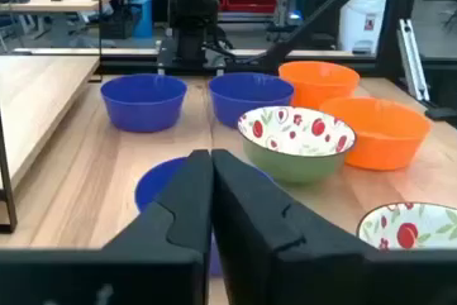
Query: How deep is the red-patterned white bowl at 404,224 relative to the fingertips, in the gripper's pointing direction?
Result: 6 inches
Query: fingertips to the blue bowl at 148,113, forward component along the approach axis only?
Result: 15 inches
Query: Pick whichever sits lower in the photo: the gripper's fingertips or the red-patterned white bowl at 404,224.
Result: the red-patterned white bowl at 404,224
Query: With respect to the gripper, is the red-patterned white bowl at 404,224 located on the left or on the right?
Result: right
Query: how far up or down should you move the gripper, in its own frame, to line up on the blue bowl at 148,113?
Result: down by 5 inches
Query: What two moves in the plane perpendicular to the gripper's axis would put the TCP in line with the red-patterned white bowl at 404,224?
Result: right by 6 inches, down by 5 inches
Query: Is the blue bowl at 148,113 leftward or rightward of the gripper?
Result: left
